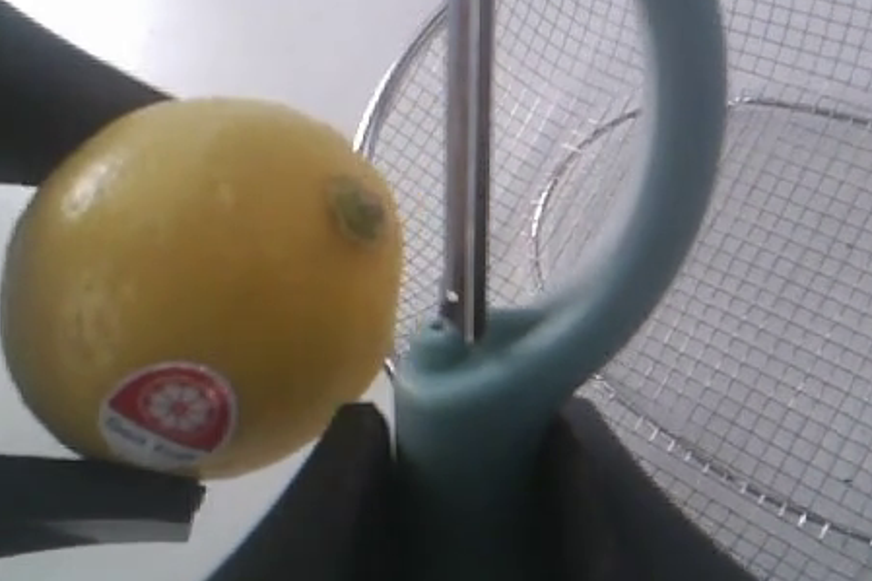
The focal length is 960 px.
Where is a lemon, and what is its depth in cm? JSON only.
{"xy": [204, 265], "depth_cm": 12.7}
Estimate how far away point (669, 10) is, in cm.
9.7
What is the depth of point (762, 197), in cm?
33.2
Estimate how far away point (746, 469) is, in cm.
30.6
